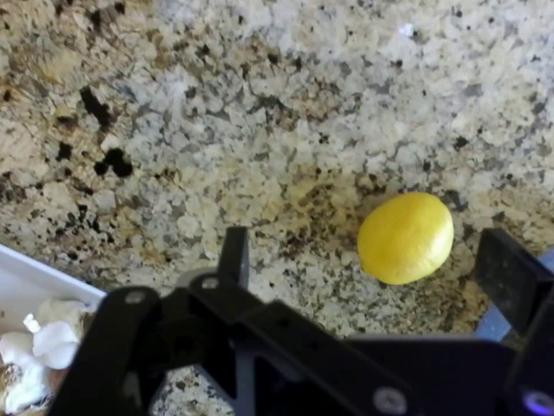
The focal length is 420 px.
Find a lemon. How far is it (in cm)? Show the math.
Location: (407, 230)
Endpoints: (360, 258), (451, 218)
Size in the image = √((451 - 360)² + (258 - 218)²) = 99 px
Actual size ≈ 6.6 cm
Depth = focal length · actual size / size in the image = 420 · 6.6 / 99 = 28.0 cm
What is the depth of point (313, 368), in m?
0.08
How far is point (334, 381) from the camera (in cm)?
7.3
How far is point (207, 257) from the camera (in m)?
0.34
